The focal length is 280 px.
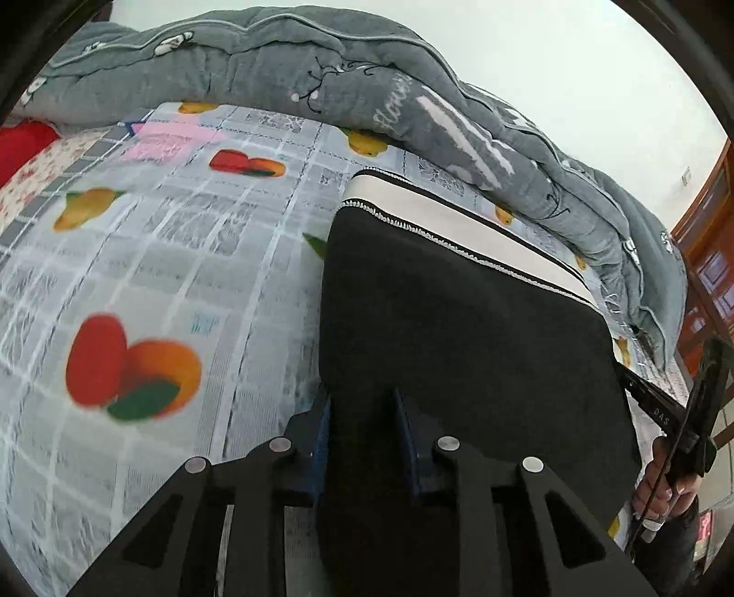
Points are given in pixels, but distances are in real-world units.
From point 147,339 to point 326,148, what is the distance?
0.968 ft

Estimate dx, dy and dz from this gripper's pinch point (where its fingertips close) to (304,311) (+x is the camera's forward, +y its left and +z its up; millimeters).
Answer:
(27, 33, 39)

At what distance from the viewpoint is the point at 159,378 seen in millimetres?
104

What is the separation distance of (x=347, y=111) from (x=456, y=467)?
1.313ft

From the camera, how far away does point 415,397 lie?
11.3 centimetres

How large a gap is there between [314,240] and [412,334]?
0.112m

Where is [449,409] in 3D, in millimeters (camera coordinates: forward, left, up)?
(114, -38, -40)

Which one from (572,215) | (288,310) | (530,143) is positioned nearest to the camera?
(288,310)

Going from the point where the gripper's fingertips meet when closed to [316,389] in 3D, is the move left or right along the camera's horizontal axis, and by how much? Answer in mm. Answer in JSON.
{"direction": "left", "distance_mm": 22}

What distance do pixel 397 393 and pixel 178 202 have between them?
0.208m

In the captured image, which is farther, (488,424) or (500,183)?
(500,183)

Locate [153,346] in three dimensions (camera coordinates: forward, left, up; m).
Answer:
(0.110, 0.102, -0.014)

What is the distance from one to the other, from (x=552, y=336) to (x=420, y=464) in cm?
15.7

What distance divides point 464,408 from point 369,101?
371 millimetres

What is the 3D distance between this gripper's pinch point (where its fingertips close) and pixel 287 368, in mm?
38

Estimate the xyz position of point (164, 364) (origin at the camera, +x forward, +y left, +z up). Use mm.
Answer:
(108, 93, -22)

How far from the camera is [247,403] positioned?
0.115 metres

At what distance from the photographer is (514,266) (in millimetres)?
194

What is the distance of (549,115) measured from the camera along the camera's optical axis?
48.7cm

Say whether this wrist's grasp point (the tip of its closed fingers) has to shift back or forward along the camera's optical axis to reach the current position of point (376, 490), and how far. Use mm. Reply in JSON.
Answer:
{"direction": "back", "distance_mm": 41}

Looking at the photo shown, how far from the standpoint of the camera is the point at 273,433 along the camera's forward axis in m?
0.112

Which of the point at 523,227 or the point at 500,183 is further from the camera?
the point at 523,227

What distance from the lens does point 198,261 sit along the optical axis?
0.490ft

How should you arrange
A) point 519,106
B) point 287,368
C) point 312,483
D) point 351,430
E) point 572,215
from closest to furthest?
point 312,483 < point 351,430 < point 287,368 < point 572,215 < point 519,106

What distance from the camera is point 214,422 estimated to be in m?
0.104

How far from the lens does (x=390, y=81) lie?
27.8 cm

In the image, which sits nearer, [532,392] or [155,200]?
[532,392]
